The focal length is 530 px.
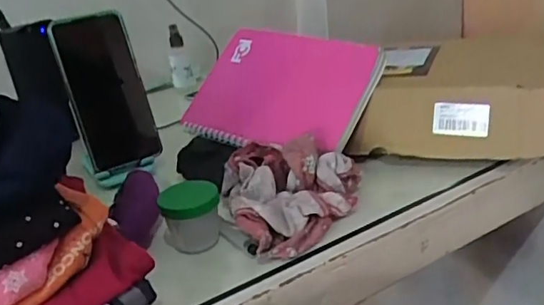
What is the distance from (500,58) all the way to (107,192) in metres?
0.551

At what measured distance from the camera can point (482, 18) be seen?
0.948 m

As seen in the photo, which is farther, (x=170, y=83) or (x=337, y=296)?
(x=170, y=83)

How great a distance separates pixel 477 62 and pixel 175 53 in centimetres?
48.7

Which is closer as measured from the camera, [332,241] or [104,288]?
[104,288]

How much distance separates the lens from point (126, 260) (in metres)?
0.337

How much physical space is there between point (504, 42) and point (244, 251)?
0.522m

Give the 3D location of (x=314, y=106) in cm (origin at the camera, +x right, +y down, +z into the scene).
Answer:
(5.8, -6.3, 73.1)

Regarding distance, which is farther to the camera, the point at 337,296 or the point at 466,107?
the point at 466,107

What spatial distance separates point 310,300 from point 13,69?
1.790ft

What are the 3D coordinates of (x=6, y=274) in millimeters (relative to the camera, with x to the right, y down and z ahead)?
(-145, 67, 291)

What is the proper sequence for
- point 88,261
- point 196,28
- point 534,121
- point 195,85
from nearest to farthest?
point 88,261 → point 534,121 → point 196,28 → point 195,85

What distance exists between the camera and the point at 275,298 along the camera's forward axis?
0.401 metres

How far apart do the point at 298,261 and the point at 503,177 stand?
228mm

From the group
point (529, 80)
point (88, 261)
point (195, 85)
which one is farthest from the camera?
point (195, 85)

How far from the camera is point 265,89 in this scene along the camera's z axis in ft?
2.252

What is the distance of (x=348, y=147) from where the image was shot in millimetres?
549

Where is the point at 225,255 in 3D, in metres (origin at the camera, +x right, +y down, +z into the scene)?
(-0.039, 0.086, 0.444)

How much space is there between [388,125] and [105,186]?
1.028 ft

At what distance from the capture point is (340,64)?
631 millimetres

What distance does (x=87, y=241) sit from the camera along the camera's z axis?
0.321 m

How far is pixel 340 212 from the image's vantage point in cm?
45.6

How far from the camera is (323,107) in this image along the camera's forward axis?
733mm
